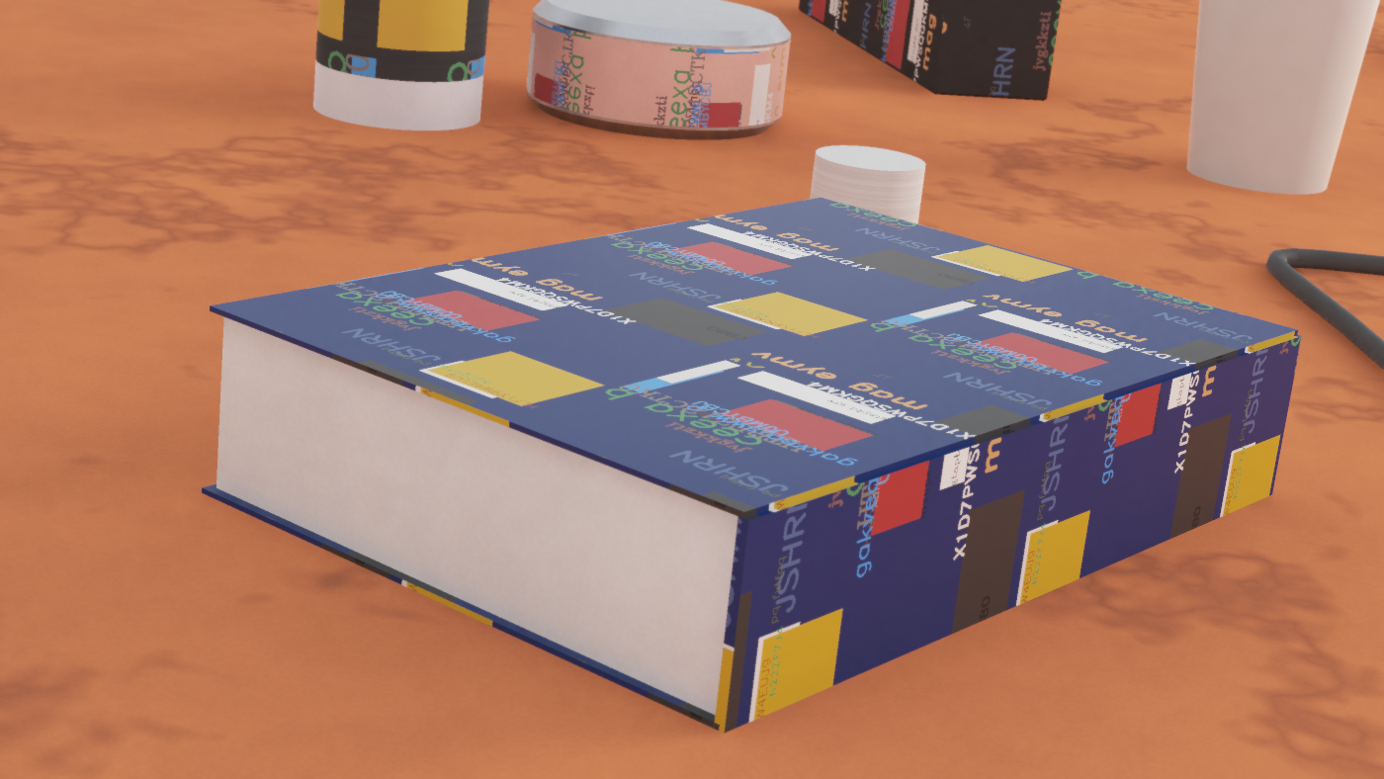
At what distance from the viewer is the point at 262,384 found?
40.8 cm

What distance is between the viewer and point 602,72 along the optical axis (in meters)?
0.75

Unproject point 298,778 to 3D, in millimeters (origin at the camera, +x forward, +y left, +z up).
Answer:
(323, 53, -53)

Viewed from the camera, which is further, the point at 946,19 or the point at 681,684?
the point at 946,19

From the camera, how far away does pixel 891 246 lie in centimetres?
50.2

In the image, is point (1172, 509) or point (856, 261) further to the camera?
point (856, 261)

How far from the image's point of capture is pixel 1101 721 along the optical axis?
0.37 metres

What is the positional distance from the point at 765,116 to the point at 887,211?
6.10 inches

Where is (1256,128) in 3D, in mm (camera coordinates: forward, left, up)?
(767, -181, 84)

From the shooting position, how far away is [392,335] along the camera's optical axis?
0.40 m

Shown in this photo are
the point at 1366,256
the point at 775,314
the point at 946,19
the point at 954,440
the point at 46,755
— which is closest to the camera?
the point at 46,755

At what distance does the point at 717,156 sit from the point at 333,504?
14.04 inches

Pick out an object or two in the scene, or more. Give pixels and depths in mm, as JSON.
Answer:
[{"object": "book", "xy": [744, 439], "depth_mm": 371}]

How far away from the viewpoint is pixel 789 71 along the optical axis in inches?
35.43

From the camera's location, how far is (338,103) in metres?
0.73

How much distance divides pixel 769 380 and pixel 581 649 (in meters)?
0.06

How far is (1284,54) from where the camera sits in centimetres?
75.7

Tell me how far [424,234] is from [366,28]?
134 mm
